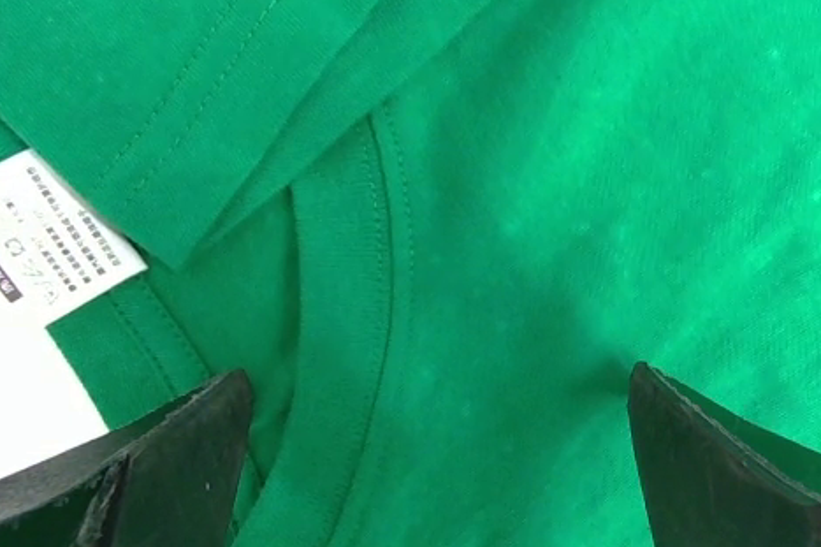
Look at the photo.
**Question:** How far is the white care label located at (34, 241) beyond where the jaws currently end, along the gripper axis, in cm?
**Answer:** 1.3 centimetres.

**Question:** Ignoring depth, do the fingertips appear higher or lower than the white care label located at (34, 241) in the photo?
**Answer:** Lower.

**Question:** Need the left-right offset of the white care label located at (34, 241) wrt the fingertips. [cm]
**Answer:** 7.8 centimetres left.

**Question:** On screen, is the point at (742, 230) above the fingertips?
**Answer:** Yes.

